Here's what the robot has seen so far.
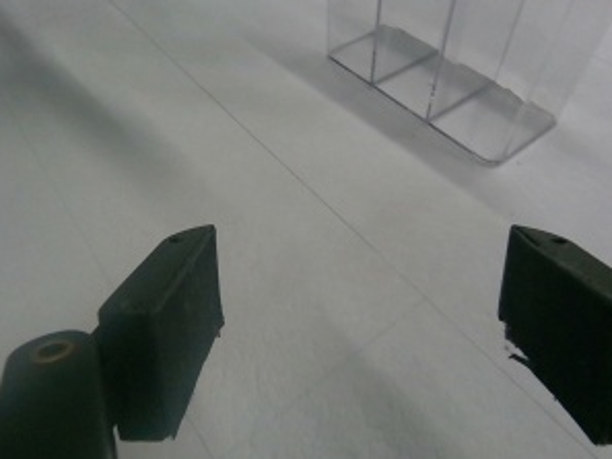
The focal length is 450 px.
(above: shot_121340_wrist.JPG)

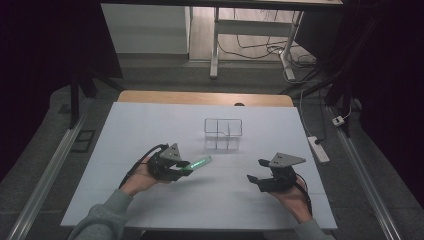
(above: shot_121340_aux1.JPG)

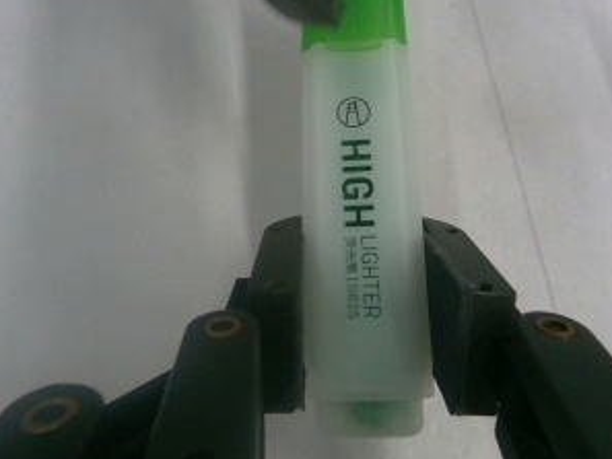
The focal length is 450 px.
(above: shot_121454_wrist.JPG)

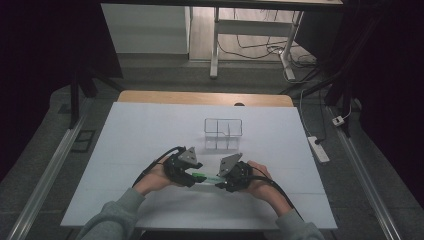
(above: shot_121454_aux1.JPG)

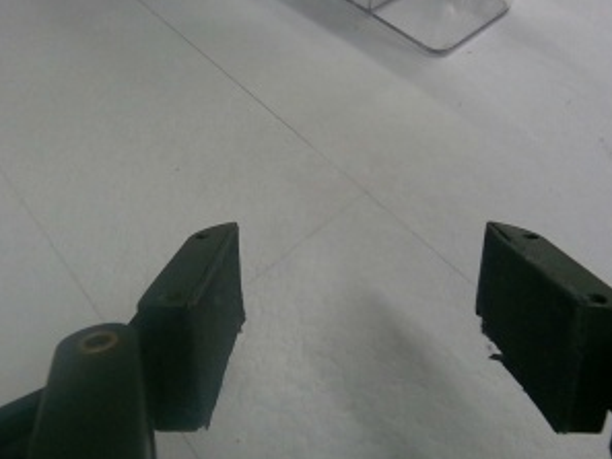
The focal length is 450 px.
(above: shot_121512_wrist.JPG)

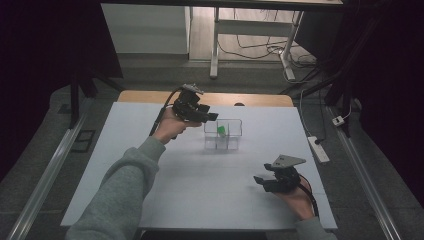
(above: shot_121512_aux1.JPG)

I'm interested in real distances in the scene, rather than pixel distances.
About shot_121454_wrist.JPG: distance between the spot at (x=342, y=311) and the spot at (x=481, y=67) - 0.131 metres.
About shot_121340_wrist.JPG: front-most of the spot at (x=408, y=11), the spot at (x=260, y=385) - The spot at (x=260, y=385).
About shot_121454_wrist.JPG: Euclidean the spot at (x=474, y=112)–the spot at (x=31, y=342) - 0.157 metres.
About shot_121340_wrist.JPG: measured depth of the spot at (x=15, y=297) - 0.175 metres.
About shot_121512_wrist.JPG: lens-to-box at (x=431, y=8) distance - 0.210 metres.
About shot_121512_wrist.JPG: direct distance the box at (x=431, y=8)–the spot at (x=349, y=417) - 0.186 metres.
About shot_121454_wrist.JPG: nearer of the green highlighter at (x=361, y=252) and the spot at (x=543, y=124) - The green highlighter at (x=361, y=252).
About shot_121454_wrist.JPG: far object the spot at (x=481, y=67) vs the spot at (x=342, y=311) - The spot at (x=481, y=67).
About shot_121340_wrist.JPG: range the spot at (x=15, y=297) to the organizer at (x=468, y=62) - 0.207 metres.
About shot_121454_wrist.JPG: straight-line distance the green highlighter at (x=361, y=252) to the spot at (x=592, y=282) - 0.110 metres.
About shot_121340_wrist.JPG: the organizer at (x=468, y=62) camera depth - 0.190 metres.
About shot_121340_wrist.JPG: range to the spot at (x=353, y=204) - 0.199 metres.
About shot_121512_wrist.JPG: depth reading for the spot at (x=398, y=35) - 0.204 metres.
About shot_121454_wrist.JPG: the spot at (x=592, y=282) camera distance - 0.144 metres.
